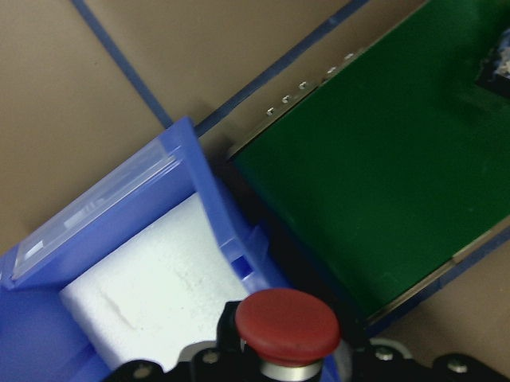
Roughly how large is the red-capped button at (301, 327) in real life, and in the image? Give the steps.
Actual span ~ 3.6 cm
Edges: (237, 327), (339, 327)
Apparent span = 339 - 237 = 102 px
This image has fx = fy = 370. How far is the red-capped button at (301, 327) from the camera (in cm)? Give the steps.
Depth = focal length * actual span / apparent span = 370 * 3.6 / 102 = 13.1 cm
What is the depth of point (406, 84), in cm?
24.6
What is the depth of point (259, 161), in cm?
25.8
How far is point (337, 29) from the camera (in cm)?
31.9
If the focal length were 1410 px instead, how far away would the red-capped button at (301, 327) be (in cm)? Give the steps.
Depth = focal length * actual span / apparent span = 1410 * 3.6 / 102 = 49.8 cm
